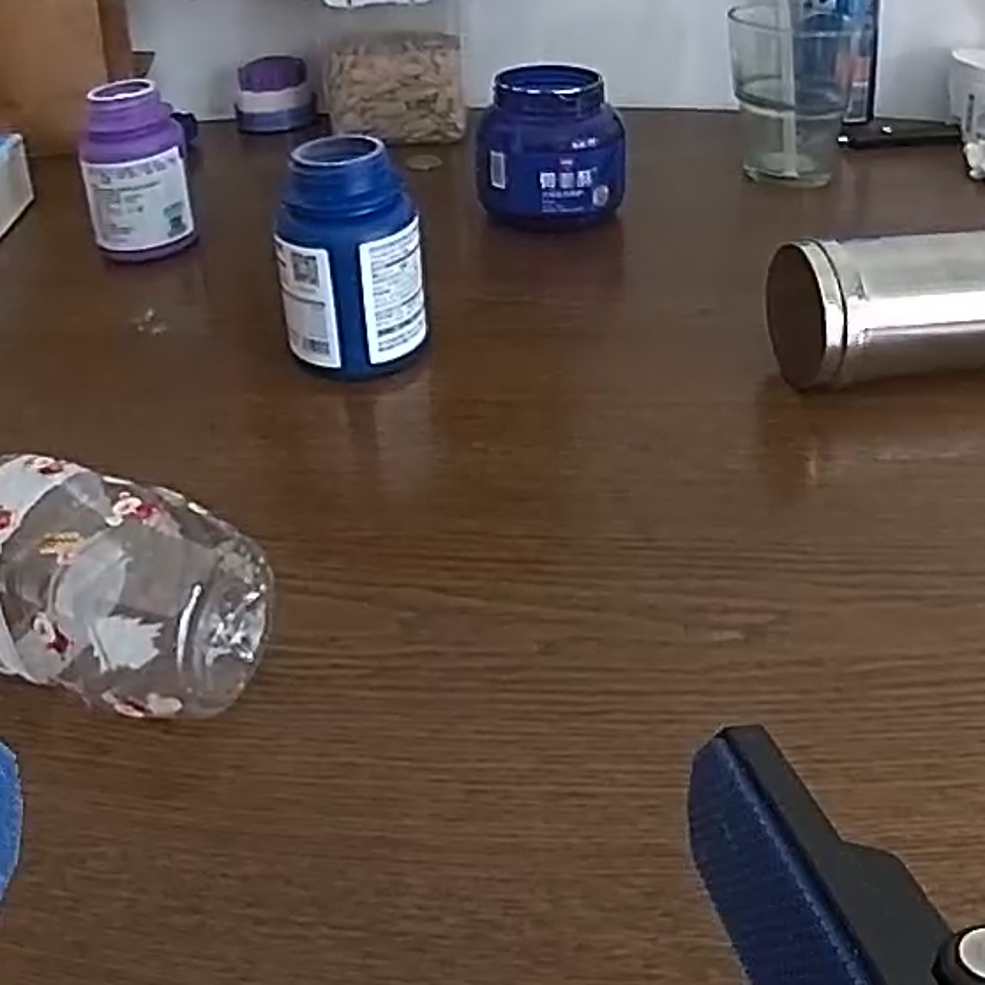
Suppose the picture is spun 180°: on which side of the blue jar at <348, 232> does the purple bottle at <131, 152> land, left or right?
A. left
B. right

B. right

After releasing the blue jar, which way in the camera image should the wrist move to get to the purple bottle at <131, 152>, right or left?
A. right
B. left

B. left

